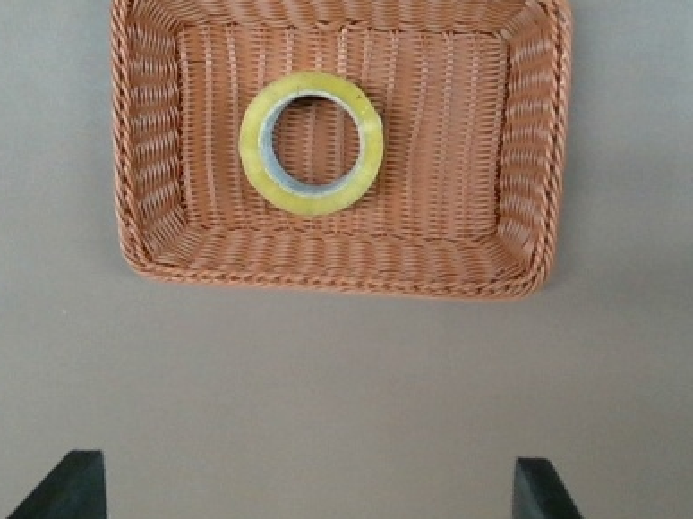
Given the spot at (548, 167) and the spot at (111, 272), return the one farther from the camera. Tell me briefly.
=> Farther: the spot at (111, 272)
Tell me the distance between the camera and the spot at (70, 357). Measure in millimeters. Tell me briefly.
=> 647 mm, roughly.
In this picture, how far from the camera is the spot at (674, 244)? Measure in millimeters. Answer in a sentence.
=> The camera is 589 mm from the spot at (674, 244).
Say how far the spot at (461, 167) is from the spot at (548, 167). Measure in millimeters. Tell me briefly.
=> Somewhere around 82 mm.
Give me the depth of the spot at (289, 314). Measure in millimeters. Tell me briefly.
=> Approximately 625 mm.
